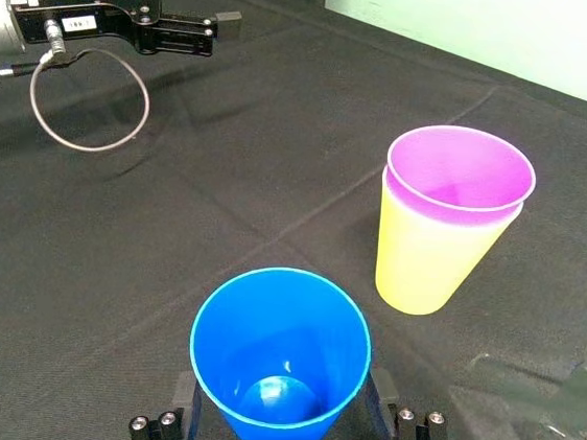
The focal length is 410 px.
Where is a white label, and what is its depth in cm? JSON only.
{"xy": [75, 24], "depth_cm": 27.6}
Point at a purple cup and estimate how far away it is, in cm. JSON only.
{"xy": [460, 176], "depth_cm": 21.7}
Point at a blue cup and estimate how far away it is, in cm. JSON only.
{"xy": [281, 343], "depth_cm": 18.6}
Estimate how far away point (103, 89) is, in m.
0.441
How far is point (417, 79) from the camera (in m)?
0.431
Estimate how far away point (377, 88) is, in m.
0.423
